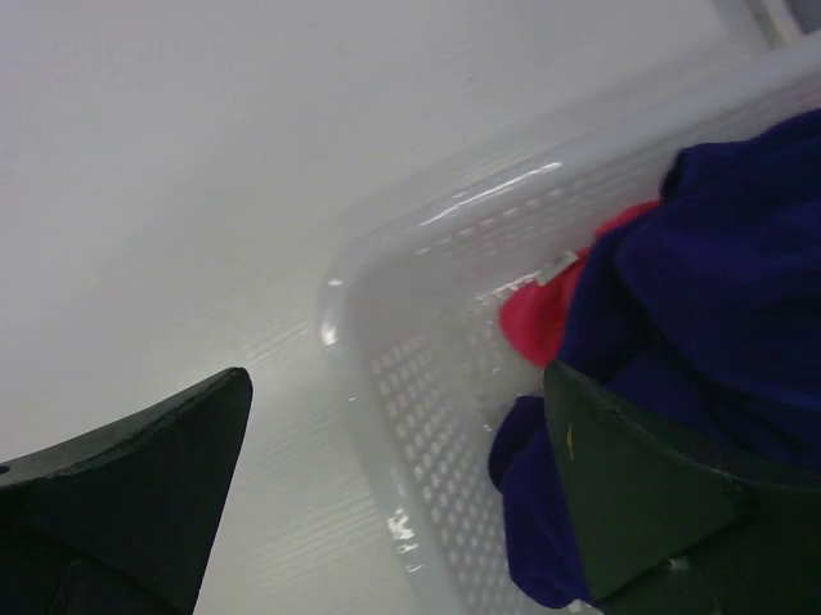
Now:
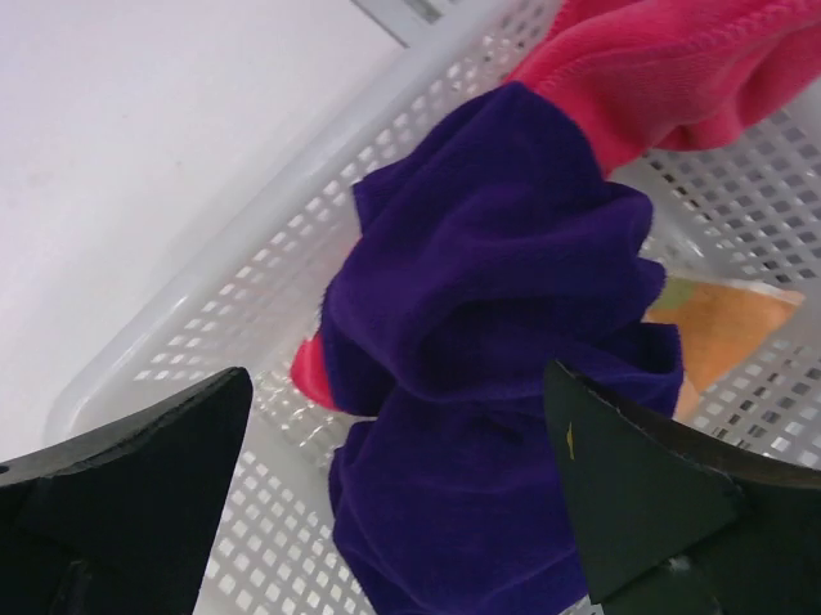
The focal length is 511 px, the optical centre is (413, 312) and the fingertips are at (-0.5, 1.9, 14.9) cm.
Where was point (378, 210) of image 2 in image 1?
[707, 181]
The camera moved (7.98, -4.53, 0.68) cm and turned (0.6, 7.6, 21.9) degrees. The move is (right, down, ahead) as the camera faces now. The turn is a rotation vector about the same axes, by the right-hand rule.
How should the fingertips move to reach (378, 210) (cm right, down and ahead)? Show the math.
Match in image 1: (707, 181)
Lens distortion: small
Corrected for the turn = (707, 181) rotated by (-0.6, -7.6, -21.9) degrees = (560, 112)
Disparity in x = 560 - 378 = 182 px
Pixels from centre = 560 - 413 = 147 px
Depth = (focal length * move right - pixels from centre * move ahead) / disparity = (511 * 7.98 - 147 * 0.68) / 182 = (4077.78 - 99.96) / 182 = 3977.82 / 182 = 21.9 cm
Right of the camera = (x - centre x) * depth / focal length = (378 - 413) * 21.9 / 511 = -1.5 cm
Down from the camera = (y - centre y) * depth / focal length = (210 - 312) * 21.9 / 511 = -4.4 cm
From the fingertips = (right, down, depth) - fingertips = (-1.5, -4.4, 21.9) - (-0.5, 1.9, 14.9) = (-1.0, -6.3, 7.0) cm
Between the fingers? no
